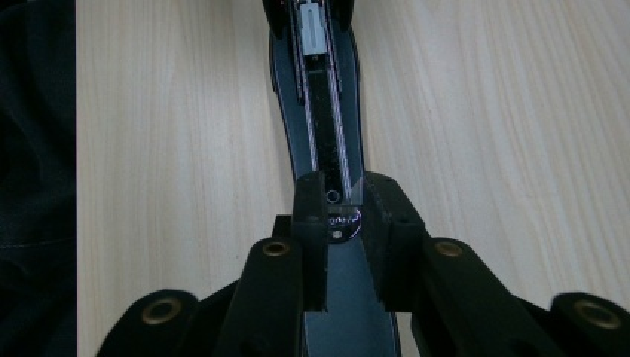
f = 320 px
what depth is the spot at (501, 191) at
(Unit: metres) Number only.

0.189

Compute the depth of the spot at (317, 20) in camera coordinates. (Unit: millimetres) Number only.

165

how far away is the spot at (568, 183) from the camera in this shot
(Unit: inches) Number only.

7.4

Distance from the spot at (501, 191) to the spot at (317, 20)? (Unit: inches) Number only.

5.6

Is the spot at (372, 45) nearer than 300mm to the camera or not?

yes

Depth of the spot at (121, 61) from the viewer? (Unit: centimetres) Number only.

21.2

